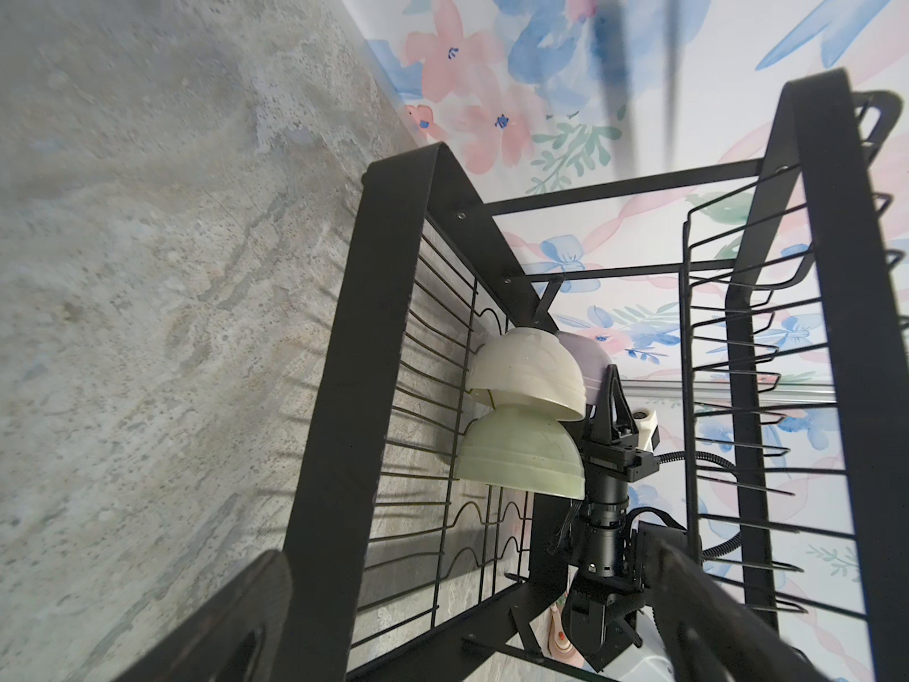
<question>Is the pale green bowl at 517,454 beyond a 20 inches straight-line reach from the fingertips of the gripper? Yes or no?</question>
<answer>no</answer>
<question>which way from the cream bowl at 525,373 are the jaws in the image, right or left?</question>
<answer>left</answer>
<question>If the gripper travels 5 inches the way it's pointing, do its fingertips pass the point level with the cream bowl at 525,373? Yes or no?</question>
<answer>no</answer>
